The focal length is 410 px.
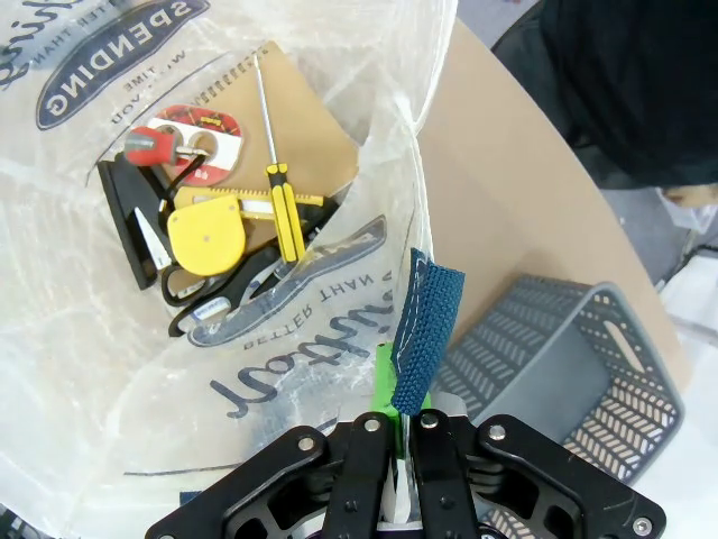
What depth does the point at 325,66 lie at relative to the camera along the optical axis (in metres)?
0.324

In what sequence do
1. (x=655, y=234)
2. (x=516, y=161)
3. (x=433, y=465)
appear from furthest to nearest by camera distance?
(x=655, y=234) > (x=516, y=161) > (x=433, y=465)

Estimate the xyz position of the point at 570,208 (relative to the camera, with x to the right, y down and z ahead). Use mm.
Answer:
(222, -74, 398)

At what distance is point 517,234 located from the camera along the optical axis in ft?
1.290

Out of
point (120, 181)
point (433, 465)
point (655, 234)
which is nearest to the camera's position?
point (433, 465)

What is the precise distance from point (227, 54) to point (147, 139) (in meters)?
0.101

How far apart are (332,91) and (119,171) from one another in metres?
0.191

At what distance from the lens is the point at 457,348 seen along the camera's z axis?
1.285ft

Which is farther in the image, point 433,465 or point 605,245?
point 605,245

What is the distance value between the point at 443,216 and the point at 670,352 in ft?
1.341

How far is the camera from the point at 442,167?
369 millimetres

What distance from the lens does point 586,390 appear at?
0.438m

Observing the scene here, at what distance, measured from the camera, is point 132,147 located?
252mm

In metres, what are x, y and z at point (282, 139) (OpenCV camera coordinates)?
(-0.061, -0.101, 0.285)

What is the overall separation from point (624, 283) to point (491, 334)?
0.217 meters

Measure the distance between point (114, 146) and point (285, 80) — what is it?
0.153 meters

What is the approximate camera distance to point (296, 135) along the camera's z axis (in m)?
0.287

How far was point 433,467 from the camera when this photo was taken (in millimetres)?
87

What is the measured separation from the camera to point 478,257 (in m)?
0.390

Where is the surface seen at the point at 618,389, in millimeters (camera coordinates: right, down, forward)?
(318, 140, 429)

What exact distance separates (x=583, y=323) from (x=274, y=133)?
368 millimetres

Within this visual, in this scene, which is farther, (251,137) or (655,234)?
(655,234)
